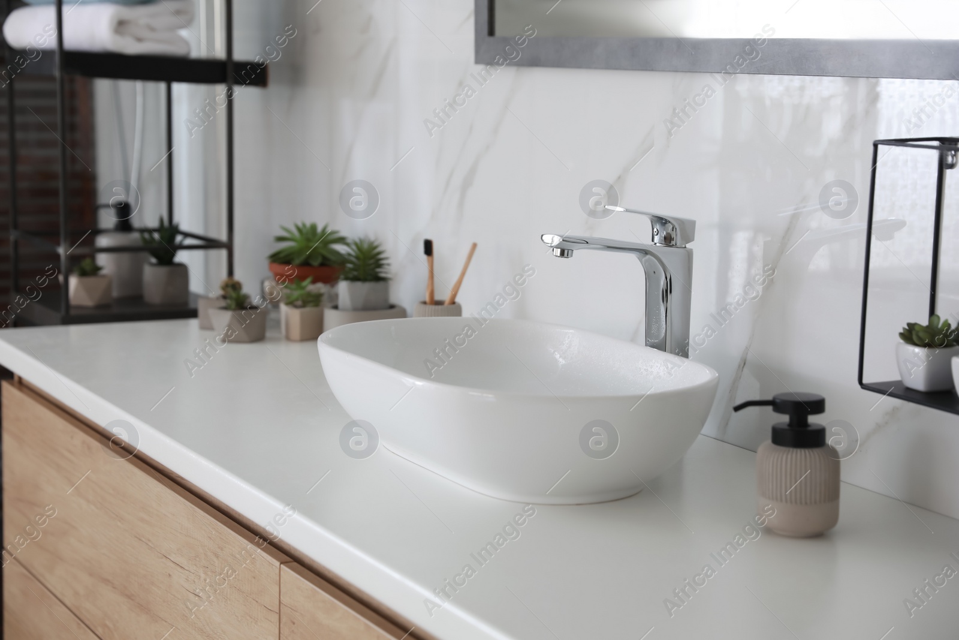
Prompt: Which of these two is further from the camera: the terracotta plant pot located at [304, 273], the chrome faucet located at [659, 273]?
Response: Probably the terracotta plant pot.

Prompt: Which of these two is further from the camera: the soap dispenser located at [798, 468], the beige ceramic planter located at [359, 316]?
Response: Probably the beige ceramic planter.

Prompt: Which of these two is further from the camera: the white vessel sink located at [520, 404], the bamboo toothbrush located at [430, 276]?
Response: Probably the bamboo toothbrush.

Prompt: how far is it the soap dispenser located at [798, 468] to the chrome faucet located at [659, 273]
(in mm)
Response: approx 393mm

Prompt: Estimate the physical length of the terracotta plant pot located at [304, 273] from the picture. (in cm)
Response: Probably 12.4cm.

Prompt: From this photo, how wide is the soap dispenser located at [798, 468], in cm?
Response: About 9.2cm.

